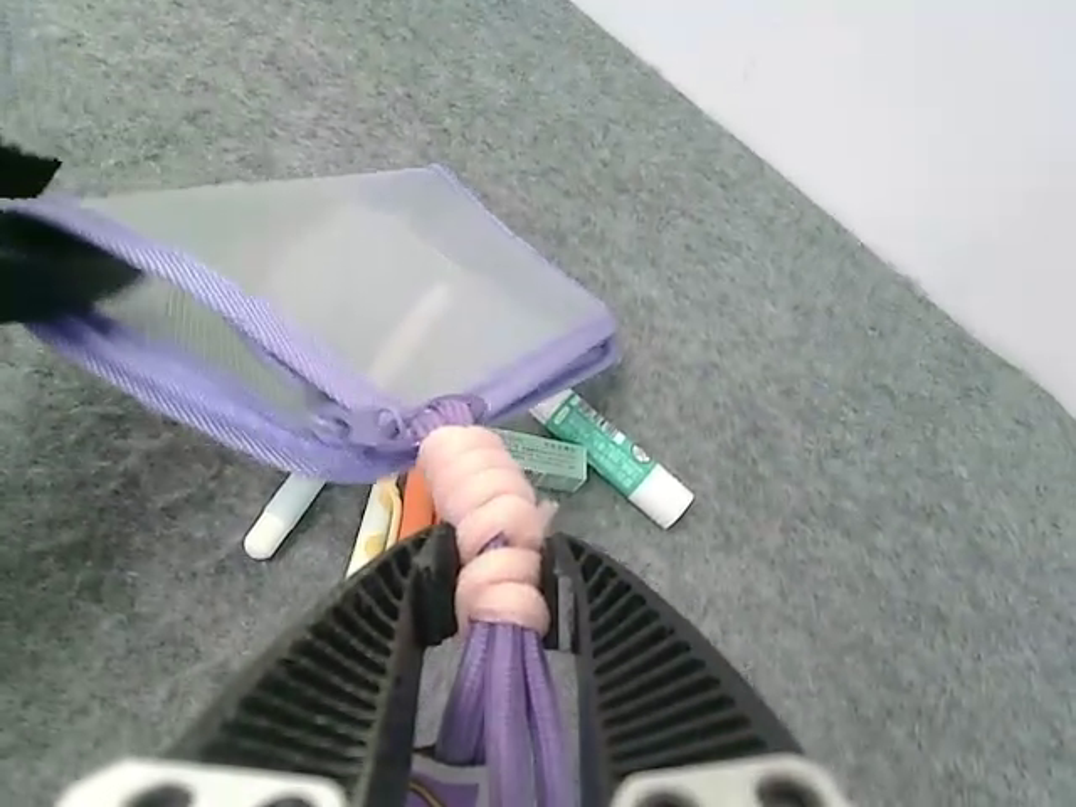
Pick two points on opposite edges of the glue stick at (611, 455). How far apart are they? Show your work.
Real size ≈ 2.0 cm
Edges: (598, 471), (628, 437)
Size in pixels = √((628 - 598)² + (471 - 437)²) = 45 px
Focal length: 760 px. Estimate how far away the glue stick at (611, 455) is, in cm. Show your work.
Depth = focal length × real size / size in pixels = 760 × 2.0 / 45 = 33.8 cm
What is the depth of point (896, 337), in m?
0.451
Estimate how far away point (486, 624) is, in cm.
12.1
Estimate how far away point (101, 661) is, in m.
0.239
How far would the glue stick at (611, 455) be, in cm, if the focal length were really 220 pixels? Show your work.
Depth = focal length × real size / size in pixels = 220 × 2.0 / 45 = 9.8 cm
